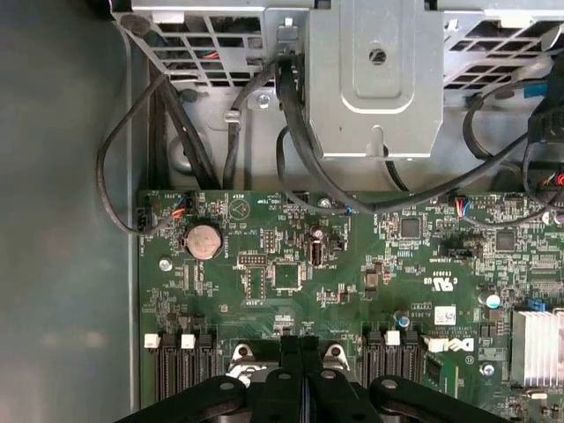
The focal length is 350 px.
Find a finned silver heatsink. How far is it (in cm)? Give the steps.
Pixel: (538, 344)
Edges: (537, 312), (537, 386)
Span in the image = 386 - 312 = 74 px
Physical span ≈ 4.3 cm
Depth = focal length * physical span / span in the image = 350 * 4.3 / 74 = 20.3 cm
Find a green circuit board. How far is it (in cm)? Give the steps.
Pixel: (336, 285)
Edges: (139, 256), (510, 313)
Span in the image = sqrt((510 - 139)^2 + (313 - 256)^2) = 375 px
Physical span ≈ 22.7 cm
Depth = focal length * physical span / span in the image = 350 * 22.7 / 375 = 21.2 cm
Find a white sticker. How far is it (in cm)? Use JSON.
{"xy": [445, 313], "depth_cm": 21.0}
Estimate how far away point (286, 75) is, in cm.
14.3
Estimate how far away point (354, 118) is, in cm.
12.5
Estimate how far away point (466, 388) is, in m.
0.212
